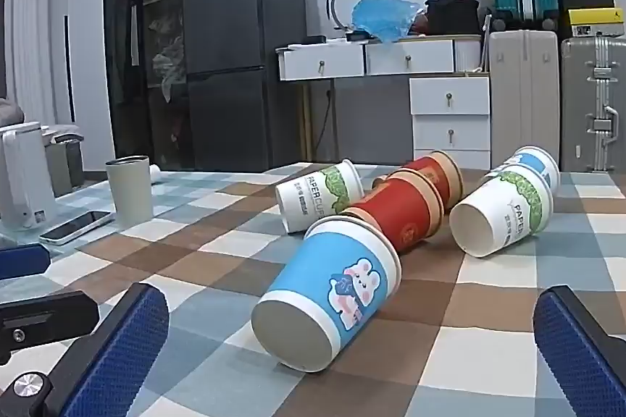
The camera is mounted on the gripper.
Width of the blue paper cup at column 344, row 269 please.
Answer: 5.7 cm.
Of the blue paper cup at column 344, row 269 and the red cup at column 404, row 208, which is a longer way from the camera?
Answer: The red cup.
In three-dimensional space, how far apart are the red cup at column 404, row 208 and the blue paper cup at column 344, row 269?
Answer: 14.0 cm.
